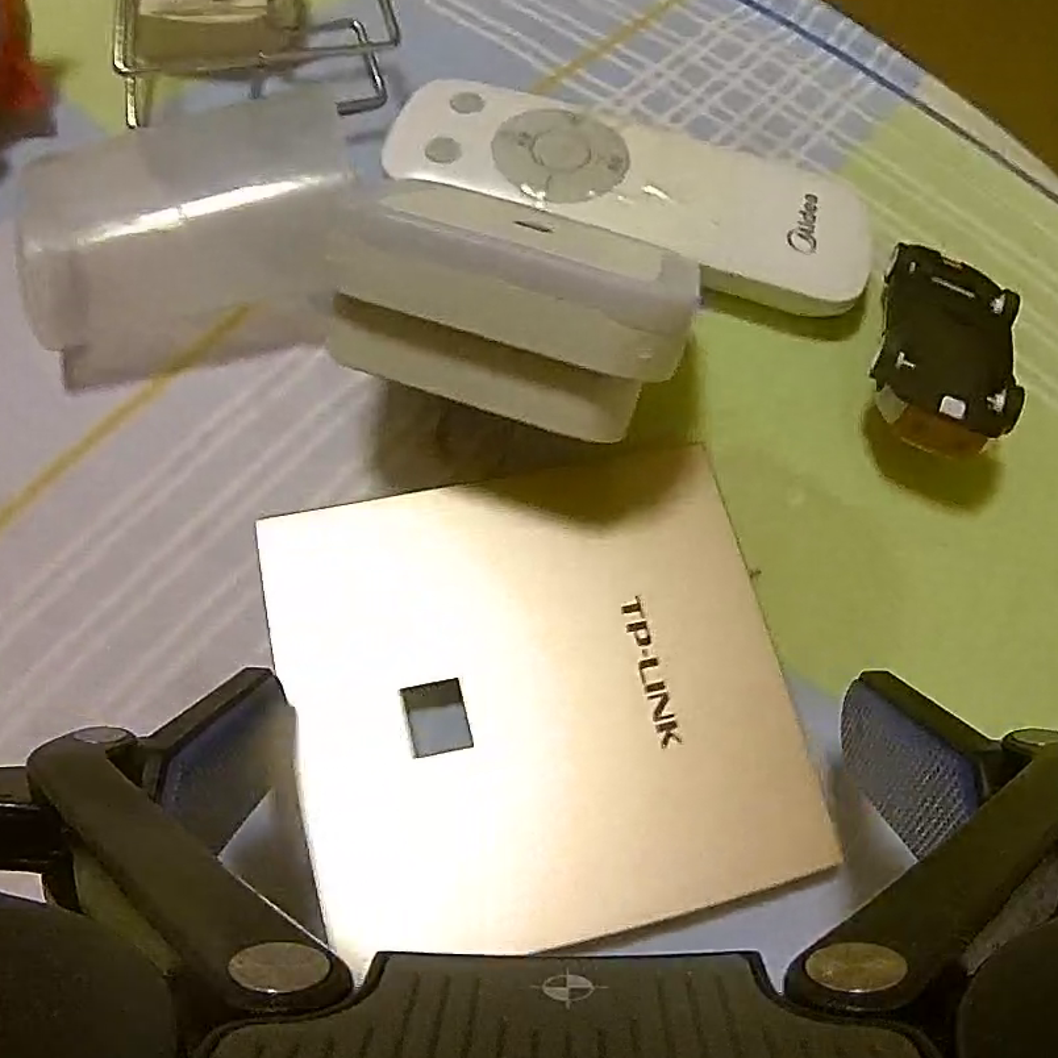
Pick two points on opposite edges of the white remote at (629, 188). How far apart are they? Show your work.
Physical span ≈ 11.6 cm
Endpoints: (398, 116), (877, 266)
Span in pixels = √((877 - 398)² + (266 - 116)²) = 502 px
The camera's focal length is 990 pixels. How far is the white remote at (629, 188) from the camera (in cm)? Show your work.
Distance = focal length · physical span / span in pixels = 990 · 11.6 / 502 = 22.9 cm
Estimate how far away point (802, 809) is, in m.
0.156
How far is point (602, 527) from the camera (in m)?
0.179
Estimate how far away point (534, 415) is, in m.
0.158
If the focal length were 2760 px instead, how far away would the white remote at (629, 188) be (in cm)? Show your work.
Distance = focal length · physical span / span in pixels = 2760 · 11.6 / 502 = 63.8 cm
